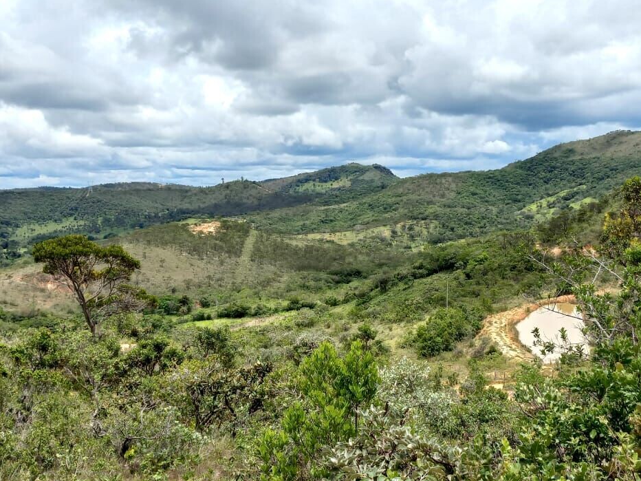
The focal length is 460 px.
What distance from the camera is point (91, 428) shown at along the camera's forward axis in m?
10.9

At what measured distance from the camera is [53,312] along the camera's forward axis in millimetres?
66461

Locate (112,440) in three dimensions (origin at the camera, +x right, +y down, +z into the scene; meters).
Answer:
(-4.64, 4.51, 10.47)

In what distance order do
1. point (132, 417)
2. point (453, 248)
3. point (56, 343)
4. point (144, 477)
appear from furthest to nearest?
point (453, 248) > point (56, 343) > point (132, 417) > point (144, 477)

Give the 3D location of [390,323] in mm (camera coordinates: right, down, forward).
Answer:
(5796, 6971, 37595)

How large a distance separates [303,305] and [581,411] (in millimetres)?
59048

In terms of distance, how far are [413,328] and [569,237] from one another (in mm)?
23143

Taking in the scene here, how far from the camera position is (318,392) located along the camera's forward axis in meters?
5.77

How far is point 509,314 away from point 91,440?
24468mm

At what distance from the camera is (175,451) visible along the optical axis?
33.9ft

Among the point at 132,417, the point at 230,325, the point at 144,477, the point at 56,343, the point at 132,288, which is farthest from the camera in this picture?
the point at 230,325

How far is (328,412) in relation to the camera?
5243 millimetres

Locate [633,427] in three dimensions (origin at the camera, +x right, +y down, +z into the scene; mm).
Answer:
(3266, 1963, 4620)

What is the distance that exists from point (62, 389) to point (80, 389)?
2.51ft

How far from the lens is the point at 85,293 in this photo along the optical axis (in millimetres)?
29163

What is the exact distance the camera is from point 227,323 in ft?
175

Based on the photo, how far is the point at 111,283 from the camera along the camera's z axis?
26.2 m

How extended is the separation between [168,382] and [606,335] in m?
11.3

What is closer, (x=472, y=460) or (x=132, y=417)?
(x=472, y=460)

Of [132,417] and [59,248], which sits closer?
[132,417]

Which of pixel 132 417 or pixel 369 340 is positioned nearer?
pixel 132 417

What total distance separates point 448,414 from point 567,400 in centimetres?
448

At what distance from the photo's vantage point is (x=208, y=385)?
44.7 ft
